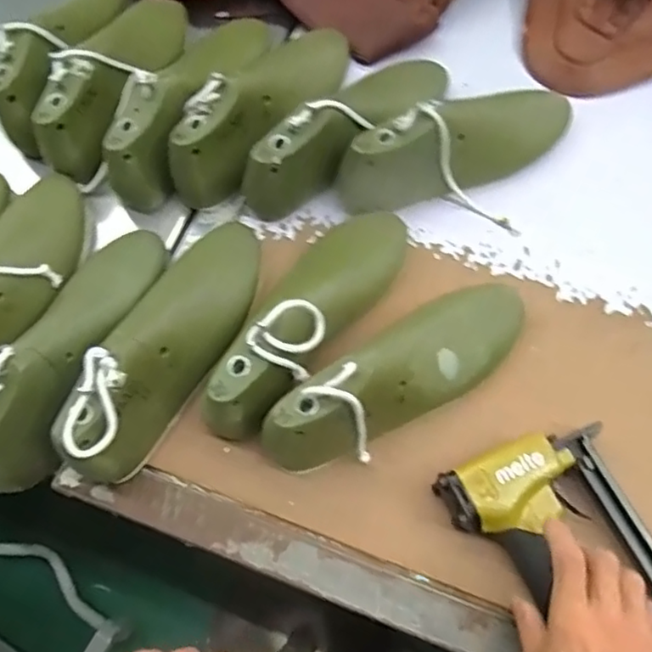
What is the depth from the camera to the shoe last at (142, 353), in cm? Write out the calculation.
Edge pixels: (246, 226), (74, 469)
True span across the line of sight ≈ 25.3 cm
Span in the image = √((246 - 74)² + (469 - 226)²) = 298 px
Focal length ≈ 610 px
Distance = focal length × true span / span in the image = 610 × 25.3 / 298 = 51.8 cm
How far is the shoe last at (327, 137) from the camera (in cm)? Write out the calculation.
Edge pixels: (248, 206), (436, 62)
True span across the line of sight ≈ 23.4 cm
Span in the image = √((436 - 248)² + (206 - 62)²) = 237 px
Distance = focal length × true span / span in the image = 610 × 23.4 / 237 = 60.2 cm
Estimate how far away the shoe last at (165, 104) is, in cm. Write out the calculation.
Edge pixels: (249, 19), (126, 205)
True span across the line of sight ≈ 22.8 cm
Span in the image = √((249 - 126)² + (205 - 19)²) = 223 px
Distance = focal length × true span / span in the image = 610 × 22.8 / 223 = 62.4 cm
